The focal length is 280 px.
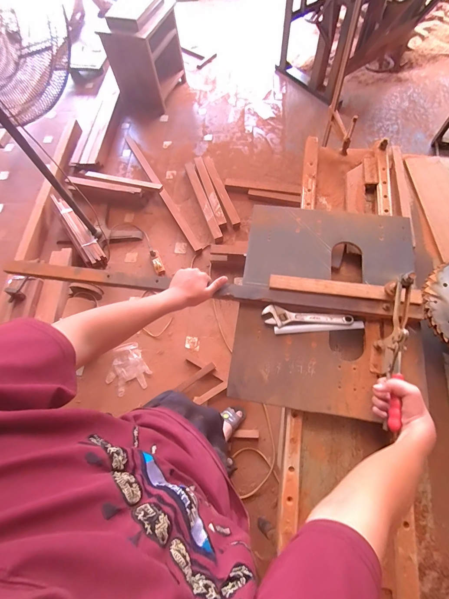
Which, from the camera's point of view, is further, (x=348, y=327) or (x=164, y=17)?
(x=164, y=17)

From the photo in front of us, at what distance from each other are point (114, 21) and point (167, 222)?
1425mm

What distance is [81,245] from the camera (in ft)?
5.365

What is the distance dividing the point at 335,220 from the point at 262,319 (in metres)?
0.339

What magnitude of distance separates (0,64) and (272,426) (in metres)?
1.806

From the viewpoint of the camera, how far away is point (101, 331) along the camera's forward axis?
42.1 cm

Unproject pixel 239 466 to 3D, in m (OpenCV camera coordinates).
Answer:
(0.066, 0.759, 1.276)

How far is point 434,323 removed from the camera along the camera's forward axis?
0.589 meters

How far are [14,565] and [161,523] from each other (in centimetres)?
12.1

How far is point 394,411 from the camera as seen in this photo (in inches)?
18.69

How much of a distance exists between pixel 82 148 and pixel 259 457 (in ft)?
7.785

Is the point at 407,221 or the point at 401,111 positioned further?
the point at 401,111

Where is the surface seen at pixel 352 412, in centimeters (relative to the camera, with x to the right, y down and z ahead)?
(25.4, 22.4, 55.6)

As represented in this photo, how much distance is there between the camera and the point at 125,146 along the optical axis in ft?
7.103

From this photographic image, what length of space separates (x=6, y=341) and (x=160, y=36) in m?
2.598

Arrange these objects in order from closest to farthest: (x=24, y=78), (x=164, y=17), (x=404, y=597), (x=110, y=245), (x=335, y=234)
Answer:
(x=404, y=597), (x=335, y=234), (x=24, y=78), (x=110, y=245), (x=164, y=17)

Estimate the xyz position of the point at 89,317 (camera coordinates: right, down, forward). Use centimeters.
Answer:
(-20.2, 2.8, 41.9)

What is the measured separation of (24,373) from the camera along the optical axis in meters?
0.281

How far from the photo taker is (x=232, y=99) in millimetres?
2289

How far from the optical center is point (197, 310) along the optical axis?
1.515 m

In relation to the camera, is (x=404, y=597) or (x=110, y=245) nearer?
(x=404, y=597)

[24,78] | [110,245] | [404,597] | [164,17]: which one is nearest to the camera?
[404,597]

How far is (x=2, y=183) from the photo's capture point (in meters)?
2.141
